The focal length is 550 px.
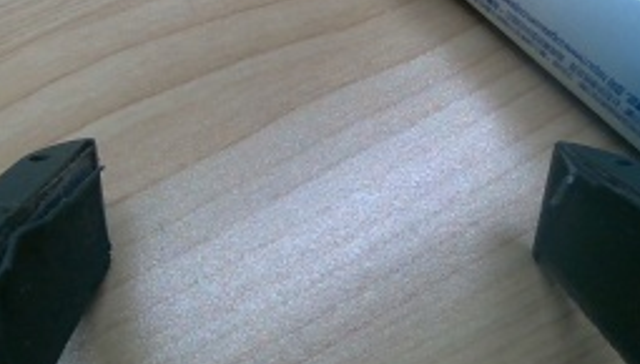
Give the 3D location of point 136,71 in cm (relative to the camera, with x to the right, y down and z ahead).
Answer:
(-4.0, -2.4, 11.7)

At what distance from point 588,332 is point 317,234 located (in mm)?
52

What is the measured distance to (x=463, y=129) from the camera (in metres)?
0.117

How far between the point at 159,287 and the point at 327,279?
1.22 inches

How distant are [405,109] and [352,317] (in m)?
0.046

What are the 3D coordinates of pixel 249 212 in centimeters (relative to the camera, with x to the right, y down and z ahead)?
(-1.4, 0.6, 10.6)

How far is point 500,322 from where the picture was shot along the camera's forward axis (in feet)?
0.332

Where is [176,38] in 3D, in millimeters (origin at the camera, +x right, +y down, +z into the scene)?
(-33, -32, 122)

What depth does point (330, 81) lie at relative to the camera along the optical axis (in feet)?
0.393

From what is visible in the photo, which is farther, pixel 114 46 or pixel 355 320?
pixel 114 46

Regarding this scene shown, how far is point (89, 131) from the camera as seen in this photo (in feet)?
0.363

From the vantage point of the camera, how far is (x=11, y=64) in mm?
116

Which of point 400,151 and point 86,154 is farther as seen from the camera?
point 400,151

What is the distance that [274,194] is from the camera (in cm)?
10.8

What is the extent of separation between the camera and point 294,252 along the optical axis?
10.3cm

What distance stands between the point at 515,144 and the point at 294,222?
5.0cm

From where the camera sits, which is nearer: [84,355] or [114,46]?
[84,355]

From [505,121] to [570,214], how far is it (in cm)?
4.3

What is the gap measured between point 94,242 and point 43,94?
0.046 meters

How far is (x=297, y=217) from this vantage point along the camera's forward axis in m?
0.106

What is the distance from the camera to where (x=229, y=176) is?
0.109 m
